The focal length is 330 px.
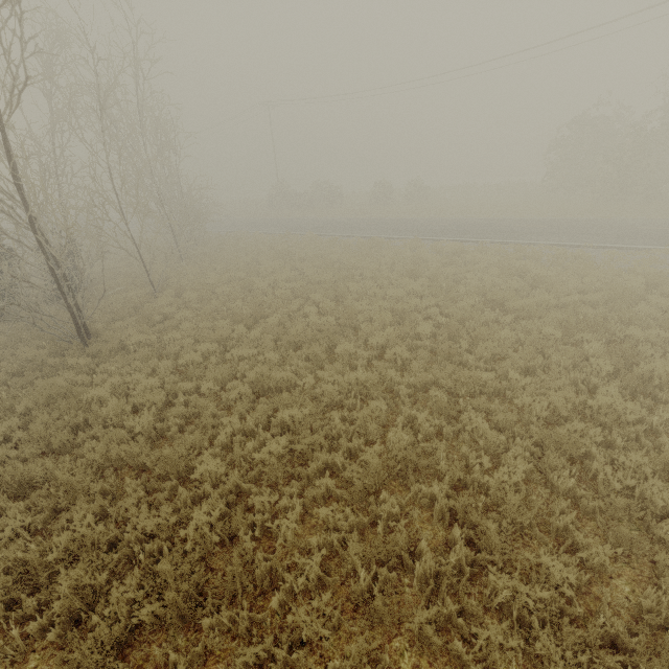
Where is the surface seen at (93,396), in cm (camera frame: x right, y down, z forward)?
(-626, 162, 870)

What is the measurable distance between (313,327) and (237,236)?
19274mm

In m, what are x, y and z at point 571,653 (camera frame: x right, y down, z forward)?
(2.26, 3.05, 3.19)

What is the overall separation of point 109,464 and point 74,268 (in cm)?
1432

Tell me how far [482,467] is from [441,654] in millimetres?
2636

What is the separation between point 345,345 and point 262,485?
16.1 ft

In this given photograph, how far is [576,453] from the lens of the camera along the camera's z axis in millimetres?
5352

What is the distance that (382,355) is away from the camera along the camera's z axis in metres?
9.34

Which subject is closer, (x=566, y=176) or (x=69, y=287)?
(x=69, y=287)

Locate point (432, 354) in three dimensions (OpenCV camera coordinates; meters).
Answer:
(2.67, 0.56, 9.14)

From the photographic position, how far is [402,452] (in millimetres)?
5406

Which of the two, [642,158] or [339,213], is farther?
[339,213]

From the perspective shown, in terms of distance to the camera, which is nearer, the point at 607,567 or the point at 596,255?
the point at 607,567

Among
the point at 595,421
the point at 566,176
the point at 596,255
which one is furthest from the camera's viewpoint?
the point at 566,176

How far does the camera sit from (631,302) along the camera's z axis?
10.3m

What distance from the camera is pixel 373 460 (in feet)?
17.2

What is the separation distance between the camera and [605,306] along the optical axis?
10258mm

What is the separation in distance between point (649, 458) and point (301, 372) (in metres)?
6.55

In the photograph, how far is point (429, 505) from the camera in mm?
5137

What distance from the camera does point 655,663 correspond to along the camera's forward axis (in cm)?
311

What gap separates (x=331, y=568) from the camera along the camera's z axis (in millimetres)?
4535

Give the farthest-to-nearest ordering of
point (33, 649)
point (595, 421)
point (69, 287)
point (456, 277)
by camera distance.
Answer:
1. point (456, 277)
2. point (69, 287)
3. point (595, 421)
4. point (33, 649)

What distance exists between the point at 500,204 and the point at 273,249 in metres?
21.5
